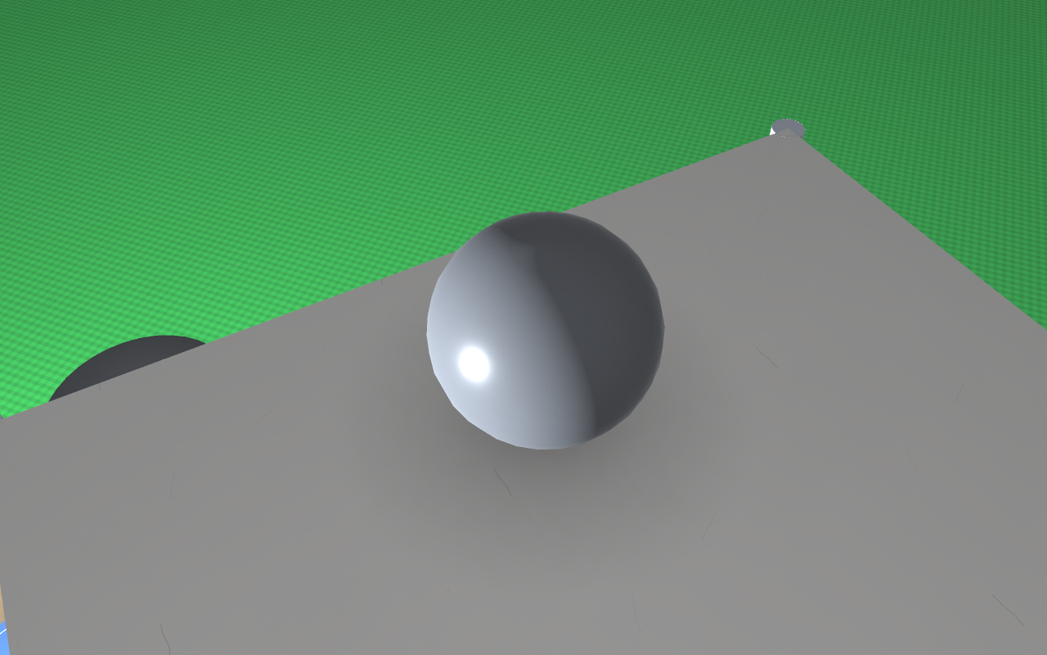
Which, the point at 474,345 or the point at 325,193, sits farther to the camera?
the point at 325,193

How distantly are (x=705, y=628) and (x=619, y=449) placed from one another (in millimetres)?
58

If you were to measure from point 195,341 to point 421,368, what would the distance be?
2.586 feet

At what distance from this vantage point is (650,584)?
8.93 inches

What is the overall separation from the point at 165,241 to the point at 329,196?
0.22 m

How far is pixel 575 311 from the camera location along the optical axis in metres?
0.21

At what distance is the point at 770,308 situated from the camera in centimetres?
29.3

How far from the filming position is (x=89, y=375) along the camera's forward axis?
960 mm

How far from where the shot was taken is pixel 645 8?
1.52 m

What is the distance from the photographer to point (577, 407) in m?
0.22

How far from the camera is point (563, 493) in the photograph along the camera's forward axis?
246mm

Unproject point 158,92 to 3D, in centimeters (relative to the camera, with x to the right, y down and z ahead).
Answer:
(-58.2, -37.5, 136.3)

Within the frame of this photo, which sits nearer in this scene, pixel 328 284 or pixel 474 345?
pixel 474 345

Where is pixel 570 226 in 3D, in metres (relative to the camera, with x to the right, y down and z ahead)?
(0.012, -0.026, 0.224)

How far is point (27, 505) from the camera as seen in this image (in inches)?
9.64

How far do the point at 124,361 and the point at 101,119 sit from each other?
0.53 meters

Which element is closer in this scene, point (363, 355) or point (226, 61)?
point (363, 355)

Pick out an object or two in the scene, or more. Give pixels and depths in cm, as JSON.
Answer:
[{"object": "ball", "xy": [545, 330], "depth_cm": 20.9}]
